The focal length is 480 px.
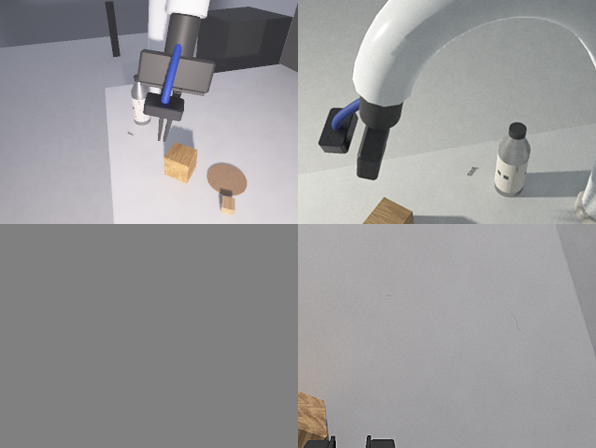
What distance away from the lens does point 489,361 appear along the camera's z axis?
236 mm

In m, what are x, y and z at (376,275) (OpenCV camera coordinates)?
(-0.032, -0.027, 0.218)

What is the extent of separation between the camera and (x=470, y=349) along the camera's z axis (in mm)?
233

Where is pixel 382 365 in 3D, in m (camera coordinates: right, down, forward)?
(-0.030, 0.013, 0.222)

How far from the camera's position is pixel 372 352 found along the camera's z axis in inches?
8.67

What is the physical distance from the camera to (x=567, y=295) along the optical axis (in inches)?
9.61

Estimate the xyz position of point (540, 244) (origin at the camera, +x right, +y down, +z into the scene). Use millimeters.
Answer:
(45, -44, 239)

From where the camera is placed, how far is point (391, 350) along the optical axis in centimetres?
22.3

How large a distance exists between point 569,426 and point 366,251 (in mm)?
133

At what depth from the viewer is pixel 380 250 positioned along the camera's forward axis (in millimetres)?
218

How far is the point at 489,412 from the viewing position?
0.238 metres

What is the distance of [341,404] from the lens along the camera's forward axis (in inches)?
8.59

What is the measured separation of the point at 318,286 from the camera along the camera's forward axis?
0.212 meters
